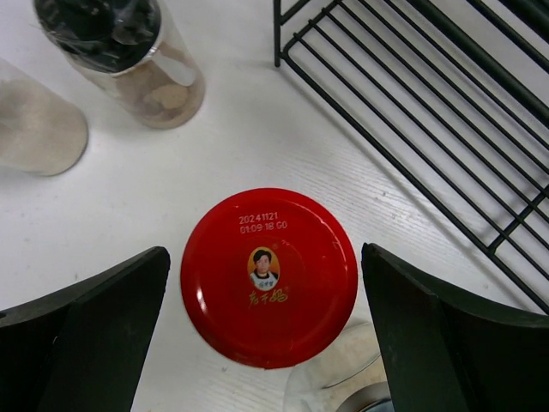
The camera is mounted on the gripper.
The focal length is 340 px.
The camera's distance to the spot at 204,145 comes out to 26.5 cm.
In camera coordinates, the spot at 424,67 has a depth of 26.9 cm.
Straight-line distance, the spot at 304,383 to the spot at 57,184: 24.2 cm.
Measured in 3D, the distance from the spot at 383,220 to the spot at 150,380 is 21.0 cm.
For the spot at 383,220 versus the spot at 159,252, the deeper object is the spot at 383,220.
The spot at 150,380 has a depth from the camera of 24.7 cm.
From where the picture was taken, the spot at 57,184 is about 26.4 cm away.
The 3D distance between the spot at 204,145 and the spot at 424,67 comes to 18.6 cm.
